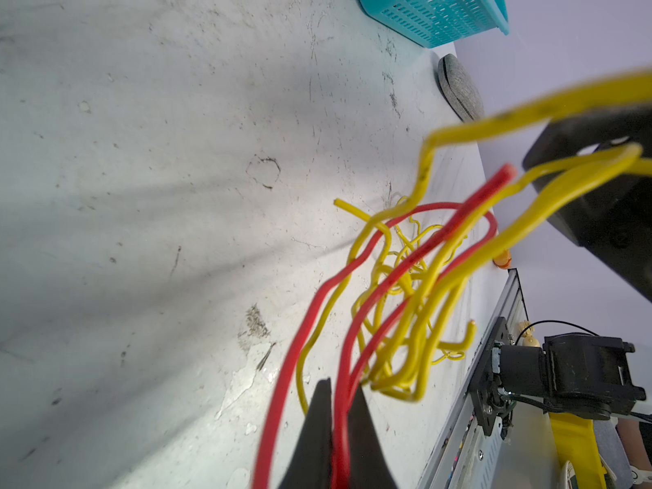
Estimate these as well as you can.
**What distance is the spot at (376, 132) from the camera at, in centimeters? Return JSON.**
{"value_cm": 27.5}

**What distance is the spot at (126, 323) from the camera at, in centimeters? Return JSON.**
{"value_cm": 11.5}

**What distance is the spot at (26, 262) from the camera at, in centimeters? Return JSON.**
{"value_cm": 9.8}

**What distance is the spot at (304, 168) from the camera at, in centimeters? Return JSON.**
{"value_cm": 19.6}

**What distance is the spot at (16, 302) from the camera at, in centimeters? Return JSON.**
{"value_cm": 9.6}

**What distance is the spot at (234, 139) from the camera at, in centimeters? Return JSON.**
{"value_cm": 16.1}

